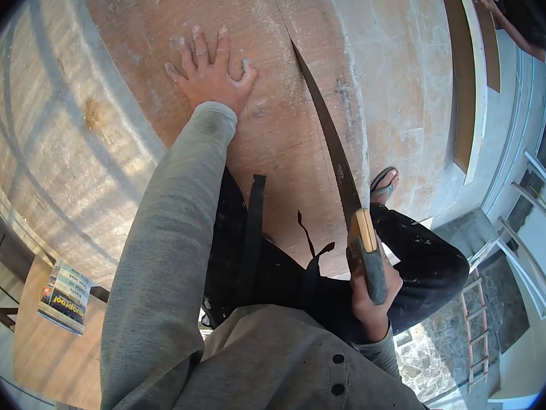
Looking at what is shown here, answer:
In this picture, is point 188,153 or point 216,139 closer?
point 188,153

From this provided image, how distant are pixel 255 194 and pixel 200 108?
17.9 centimetres

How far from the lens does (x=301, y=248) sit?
676 millimetres

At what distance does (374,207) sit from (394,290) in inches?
17.78

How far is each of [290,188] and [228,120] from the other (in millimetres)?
237

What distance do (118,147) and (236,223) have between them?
33.5 centimetres

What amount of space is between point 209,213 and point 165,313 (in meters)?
0.126

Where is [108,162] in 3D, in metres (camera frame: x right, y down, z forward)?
(-0.400, -0.105, 0.390)

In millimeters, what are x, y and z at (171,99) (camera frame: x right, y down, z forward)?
(-183, -191, 315)

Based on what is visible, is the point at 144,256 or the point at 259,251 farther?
the point at 259,251

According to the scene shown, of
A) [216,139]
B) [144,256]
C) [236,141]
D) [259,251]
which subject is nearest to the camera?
[144,256]

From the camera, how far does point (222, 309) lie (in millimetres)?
352

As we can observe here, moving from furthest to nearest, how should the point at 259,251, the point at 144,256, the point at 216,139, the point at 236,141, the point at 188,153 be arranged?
1. the point at 236,141
2. the point at 259,251
3. the point at 216,139
4. the point at 188,153
5. the point at 144,256

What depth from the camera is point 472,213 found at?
1.225m

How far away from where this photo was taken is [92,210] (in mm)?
476

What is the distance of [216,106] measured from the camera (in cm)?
29.8

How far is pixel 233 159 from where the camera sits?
425 millimetres

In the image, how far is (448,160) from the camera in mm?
821

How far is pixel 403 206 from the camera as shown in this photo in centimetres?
81.6

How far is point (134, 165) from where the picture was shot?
0.410 metres

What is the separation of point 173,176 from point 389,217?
1.968 feet

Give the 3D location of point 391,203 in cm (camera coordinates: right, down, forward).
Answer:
(49.7, -0.9, 78.5)

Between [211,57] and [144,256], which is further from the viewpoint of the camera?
[211,57]
